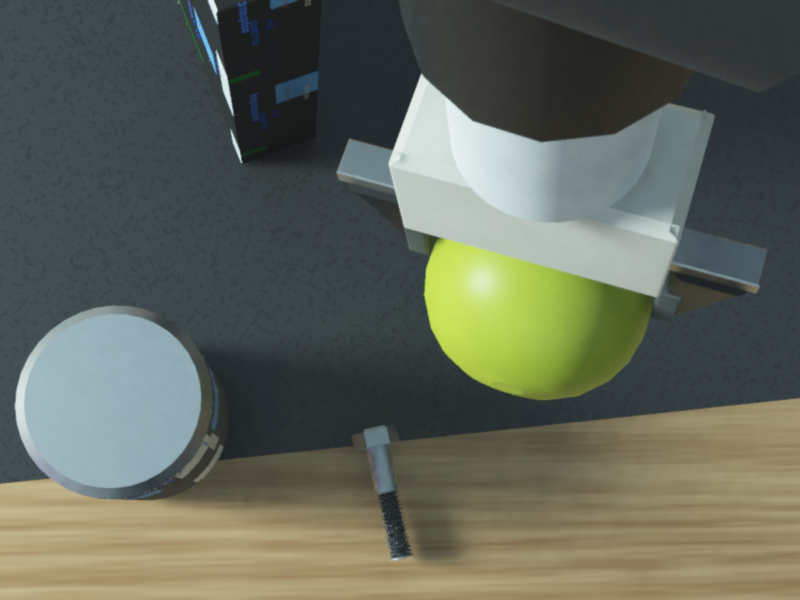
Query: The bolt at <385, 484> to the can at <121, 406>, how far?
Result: 0.146 meters.
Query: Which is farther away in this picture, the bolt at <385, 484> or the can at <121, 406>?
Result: The bolt.
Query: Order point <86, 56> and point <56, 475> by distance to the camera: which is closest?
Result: Point <56, 475>.
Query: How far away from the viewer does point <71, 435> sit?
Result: 0.428 meters.
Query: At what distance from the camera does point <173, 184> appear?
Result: 0.561 meters.
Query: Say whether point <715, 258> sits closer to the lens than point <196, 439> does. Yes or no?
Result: Yes.
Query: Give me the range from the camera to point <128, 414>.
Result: 0.431 meters.
